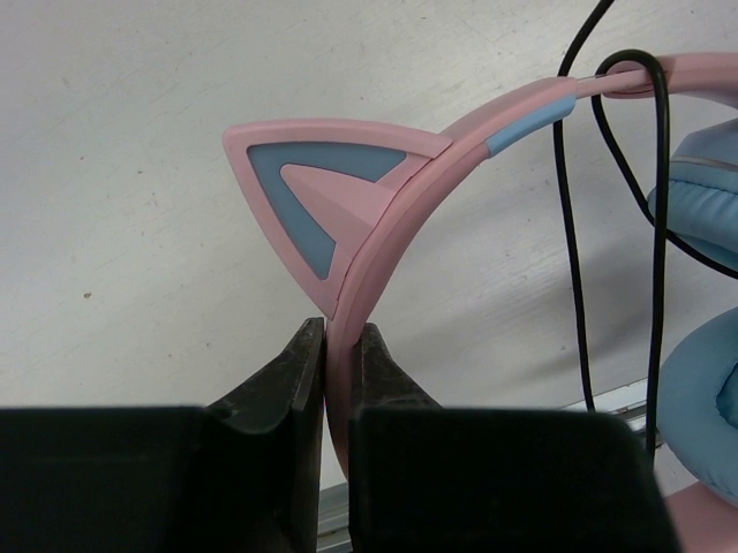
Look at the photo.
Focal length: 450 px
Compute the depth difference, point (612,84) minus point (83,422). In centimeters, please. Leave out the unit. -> 7.4
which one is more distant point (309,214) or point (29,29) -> point (29,29)
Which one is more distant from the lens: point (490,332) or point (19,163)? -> point (19,163)
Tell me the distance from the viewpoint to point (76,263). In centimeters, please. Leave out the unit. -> 33.9
